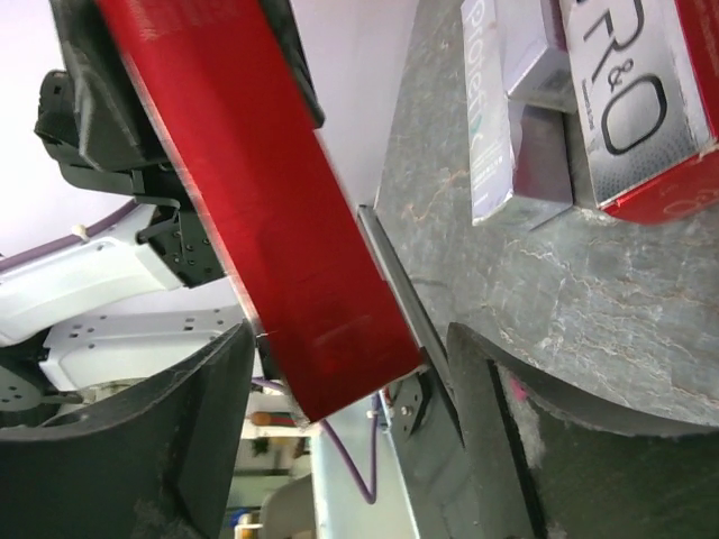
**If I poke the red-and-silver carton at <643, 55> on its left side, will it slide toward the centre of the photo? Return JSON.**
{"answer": "no"}

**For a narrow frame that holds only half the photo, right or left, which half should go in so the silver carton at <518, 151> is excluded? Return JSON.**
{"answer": "left"}

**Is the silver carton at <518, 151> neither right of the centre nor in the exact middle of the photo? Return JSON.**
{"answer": "no"}

